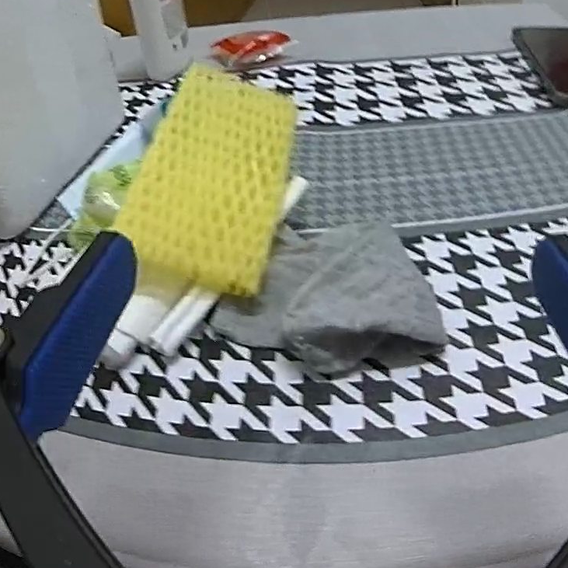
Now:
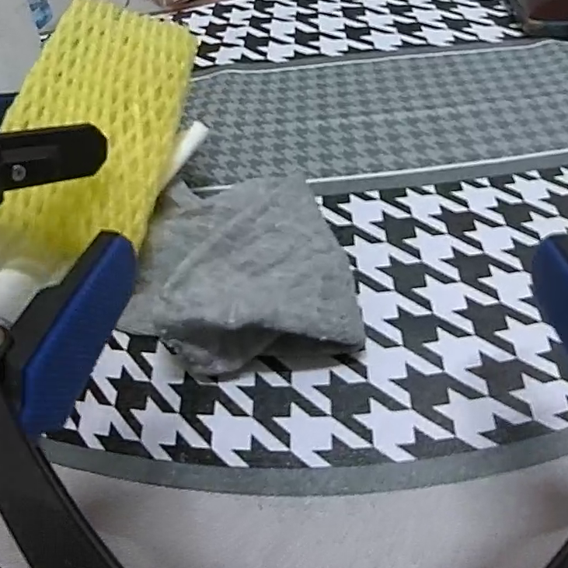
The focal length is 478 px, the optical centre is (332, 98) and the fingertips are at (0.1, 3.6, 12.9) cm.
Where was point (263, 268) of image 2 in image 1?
[364, 291]
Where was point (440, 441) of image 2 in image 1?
[506, 414]
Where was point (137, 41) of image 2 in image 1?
[250, 107]
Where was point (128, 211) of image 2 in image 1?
[253, 247]
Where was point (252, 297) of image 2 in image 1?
[363, 312]
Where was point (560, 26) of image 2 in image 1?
out of view
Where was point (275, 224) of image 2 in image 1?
[372, 258]
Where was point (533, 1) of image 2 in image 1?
[559, 74]
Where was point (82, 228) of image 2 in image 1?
[216, 261]
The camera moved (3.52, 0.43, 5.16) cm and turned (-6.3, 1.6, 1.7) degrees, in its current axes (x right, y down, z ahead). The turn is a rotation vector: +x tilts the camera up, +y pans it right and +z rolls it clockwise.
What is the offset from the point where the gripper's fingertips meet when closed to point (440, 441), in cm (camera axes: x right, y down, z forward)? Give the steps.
In image 1: (506, 414)
Lens distortion: too large to triangulate
Depth by eye ≈ 11.0 cm
Right of the camera ≈ 3.1 cm
Down from the camera ≈ 10.0 cm
Offset = (right, down, depth) - fingertips = (3.1, 10.0, 11.0) - (0.1, 3.6, 12.9) = (3.0, 6.4, -1.9) cm
Between the fingers? no
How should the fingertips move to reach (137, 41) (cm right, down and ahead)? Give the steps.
In image 1: (250, 107)
Lens distortion: too large to triangulate
Depth by eye ≈ 19.7 cm
Right of the camera ≈ -8.6 cm
Down from the camera ≈ -2.5 cm
Offset = (right, down, depth) - fingertips = (-8.6, -2.5, 19.7) - (0.1, 3.6, 12.9) = (-8.7, -6.1, 6.8) cm
Between the fingers? no
